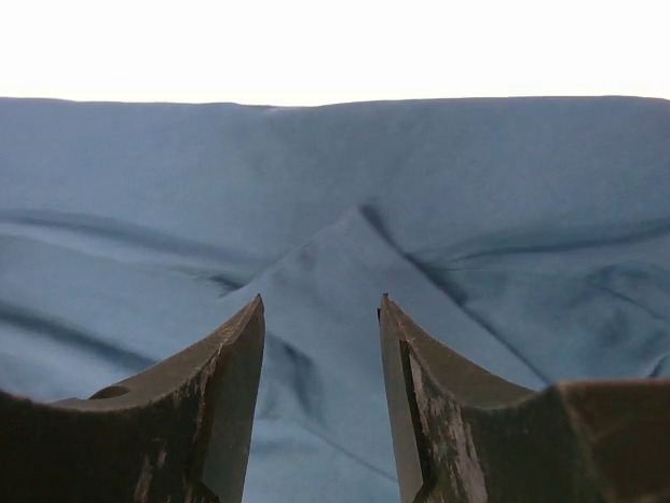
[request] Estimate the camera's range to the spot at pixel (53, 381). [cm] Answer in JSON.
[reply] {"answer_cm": 34}
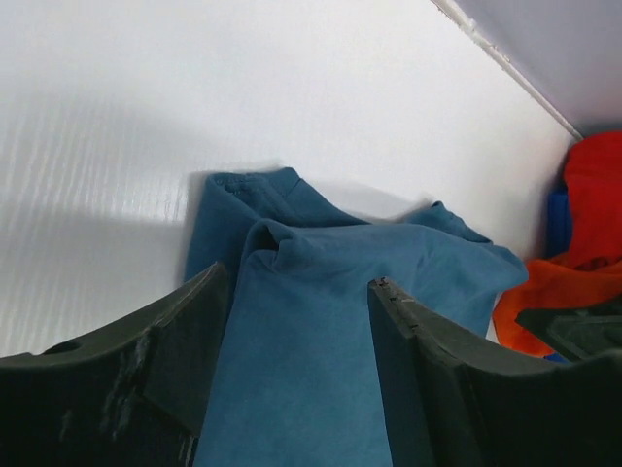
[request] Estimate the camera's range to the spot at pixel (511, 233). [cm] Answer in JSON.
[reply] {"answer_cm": 40}
